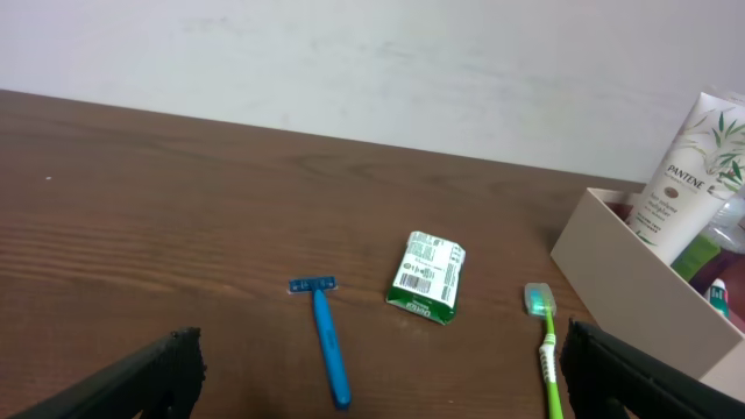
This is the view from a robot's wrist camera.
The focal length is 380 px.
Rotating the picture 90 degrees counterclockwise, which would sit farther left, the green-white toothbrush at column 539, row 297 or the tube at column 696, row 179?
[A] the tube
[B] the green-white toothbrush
A
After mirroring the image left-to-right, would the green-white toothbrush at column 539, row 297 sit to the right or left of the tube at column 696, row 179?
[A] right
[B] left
A
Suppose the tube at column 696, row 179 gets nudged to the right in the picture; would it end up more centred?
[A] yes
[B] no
B
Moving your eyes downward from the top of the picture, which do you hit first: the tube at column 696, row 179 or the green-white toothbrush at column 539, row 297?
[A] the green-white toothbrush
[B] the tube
B
